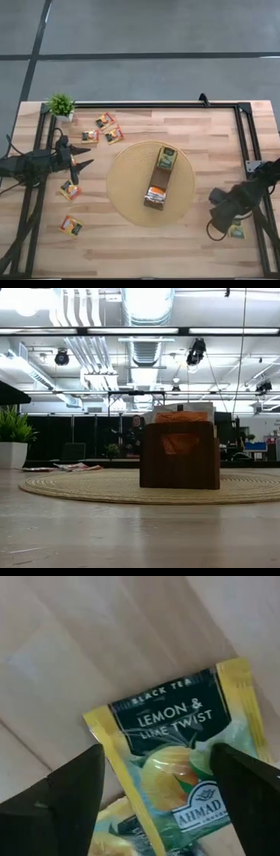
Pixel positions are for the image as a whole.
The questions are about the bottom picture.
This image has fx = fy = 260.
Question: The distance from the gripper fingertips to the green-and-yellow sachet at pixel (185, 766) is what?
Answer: Straight-line range from the fingertips to the green-and-yellow sachet at pixel (185, 766): 0.01 m.

